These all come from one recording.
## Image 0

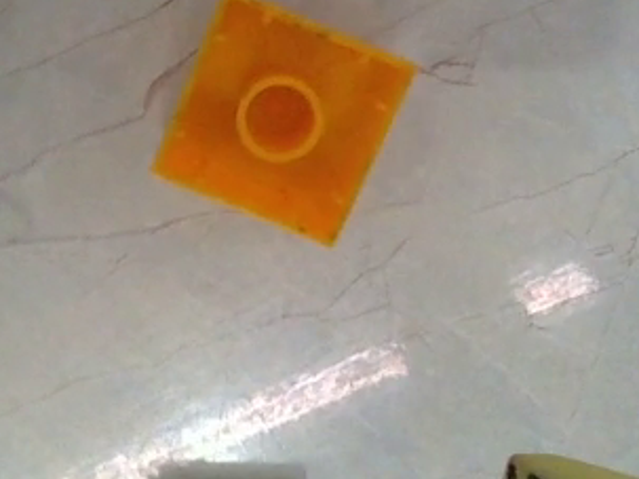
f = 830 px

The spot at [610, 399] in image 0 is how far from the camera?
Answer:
Depth: 6.7 inches.
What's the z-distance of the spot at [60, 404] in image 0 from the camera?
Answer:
About 6.4 inches from the camera.
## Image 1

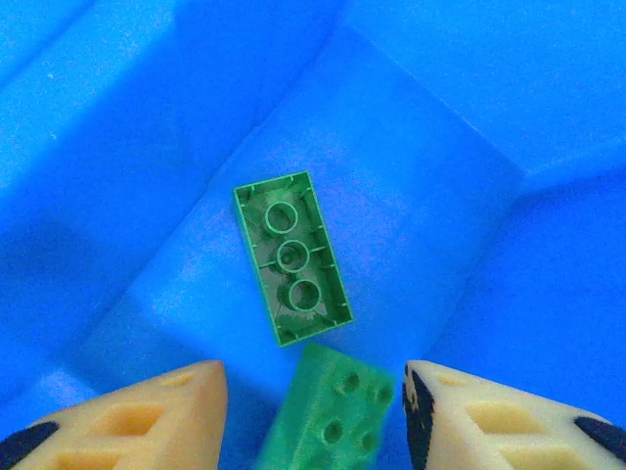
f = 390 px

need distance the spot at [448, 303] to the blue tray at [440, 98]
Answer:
4.1 inches
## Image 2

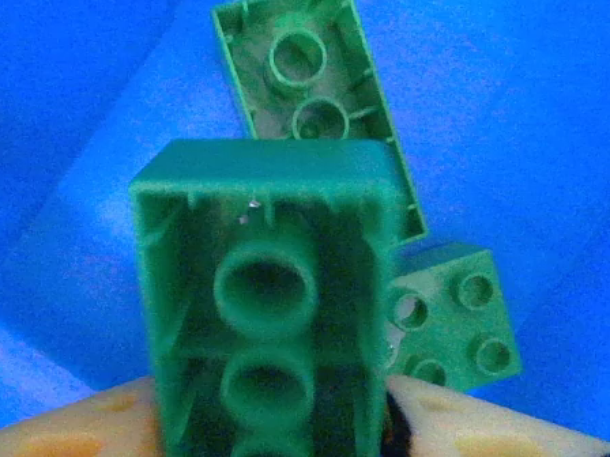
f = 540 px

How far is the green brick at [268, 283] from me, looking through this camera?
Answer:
Estimated at 2.9 inches.
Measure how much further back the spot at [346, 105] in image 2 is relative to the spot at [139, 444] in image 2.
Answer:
Looks like 2.1 inches.
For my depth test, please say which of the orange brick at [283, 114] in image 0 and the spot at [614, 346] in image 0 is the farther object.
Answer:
The spot at [614, 346] in image 0 is further.
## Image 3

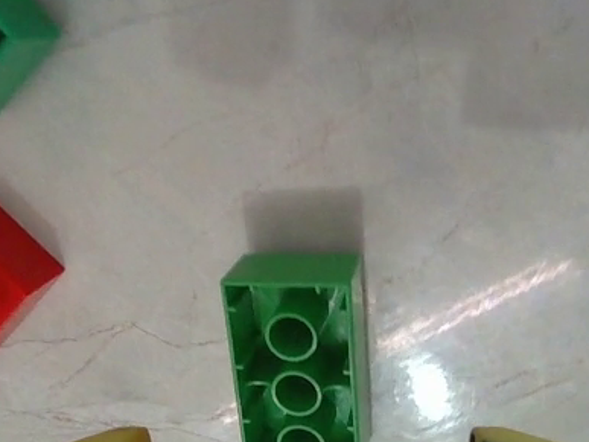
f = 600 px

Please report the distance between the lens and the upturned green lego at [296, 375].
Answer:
Estimated at 6.3 inches.
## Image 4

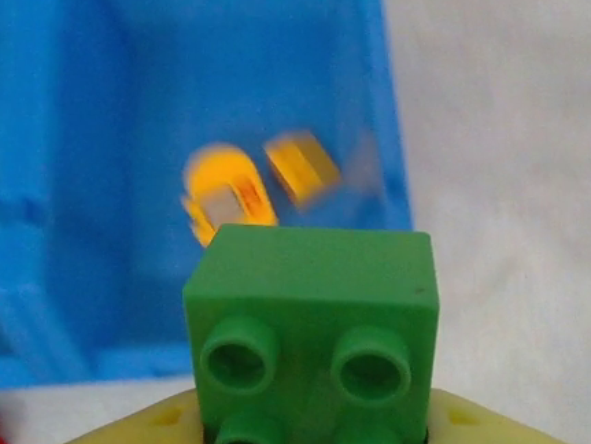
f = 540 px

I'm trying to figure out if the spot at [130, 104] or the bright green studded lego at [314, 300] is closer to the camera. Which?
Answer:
Should be the bright green studded lego at [314, 300].
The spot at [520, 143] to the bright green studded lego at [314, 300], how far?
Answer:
Best guess: 12.3 inches.
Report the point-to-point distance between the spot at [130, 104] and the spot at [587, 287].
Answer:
Close to 11.7 inches.
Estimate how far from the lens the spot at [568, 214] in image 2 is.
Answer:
Maybe 6.0 inches.
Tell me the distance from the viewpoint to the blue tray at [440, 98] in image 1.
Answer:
The depth is 7.7 inches.
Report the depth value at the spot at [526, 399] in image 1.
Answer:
Maybe 2.7 inches.
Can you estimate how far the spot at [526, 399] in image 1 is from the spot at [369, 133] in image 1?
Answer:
The distance is about 5.7 inches.
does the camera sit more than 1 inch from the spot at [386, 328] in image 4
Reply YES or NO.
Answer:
YES
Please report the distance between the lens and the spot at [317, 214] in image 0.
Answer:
Roughly 5.2 inches from the viewpoint.
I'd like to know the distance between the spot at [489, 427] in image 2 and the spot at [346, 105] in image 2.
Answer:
Around 3.0 inches.
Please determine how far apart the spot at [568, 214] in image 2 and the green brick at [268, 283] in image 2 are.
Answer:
Close to 4.4 inches.
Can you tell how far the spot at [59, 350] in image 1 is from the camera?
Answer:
Estimated at 5.0 inches.
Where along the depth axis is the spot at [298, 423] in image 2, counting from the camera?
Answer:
2.8 inches, roughly.
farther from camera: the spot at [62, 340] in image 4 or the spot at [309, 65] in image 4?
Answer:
I'd go with the spot at [309, 65] in image 4.
